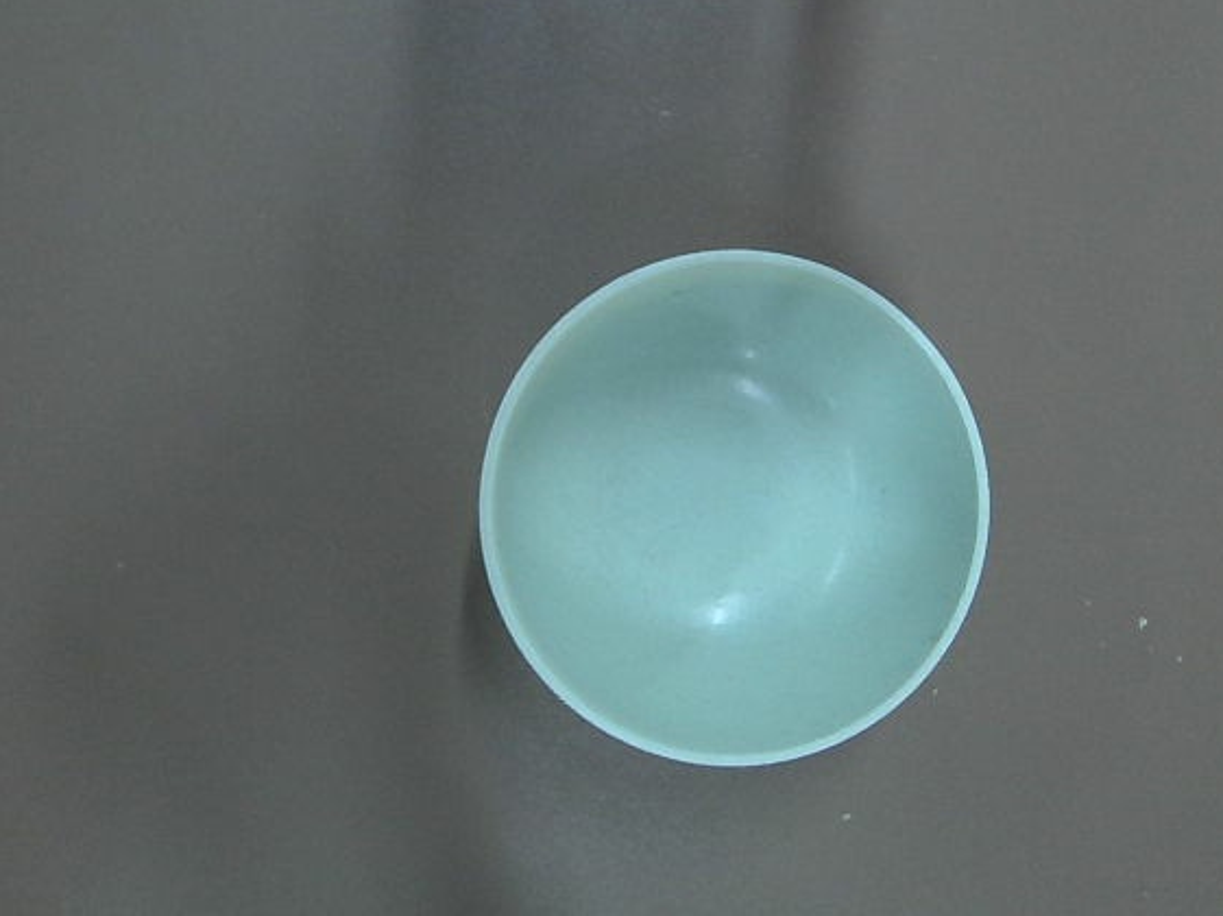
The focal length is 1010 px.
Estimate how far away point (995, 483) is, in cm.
32.8
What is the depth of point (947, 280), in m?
0.328
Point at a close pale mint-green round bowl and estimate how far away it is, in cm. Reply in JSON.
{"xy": [735, 496], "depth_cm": 31.7}
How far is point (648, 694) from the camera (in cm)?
28.4
